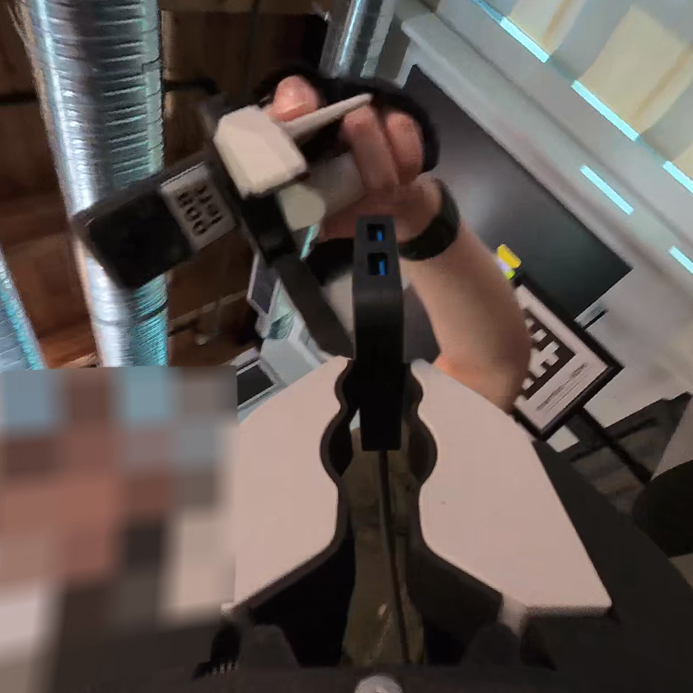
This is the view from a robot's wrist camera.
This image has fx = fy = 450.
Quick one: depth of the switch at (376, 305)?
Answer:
11.5 centimetres
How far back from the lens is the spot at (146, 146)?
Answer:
221.5 centimetres
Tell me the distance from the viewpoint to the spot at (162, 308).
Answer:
320.7 centimetres
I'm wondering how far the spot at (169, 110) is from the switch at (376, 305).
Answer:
330.9 centimetres
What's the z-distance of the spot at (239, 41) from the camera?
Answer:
306.6 centimetres
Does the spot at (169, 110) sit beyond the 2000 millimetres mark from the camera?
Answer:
yes
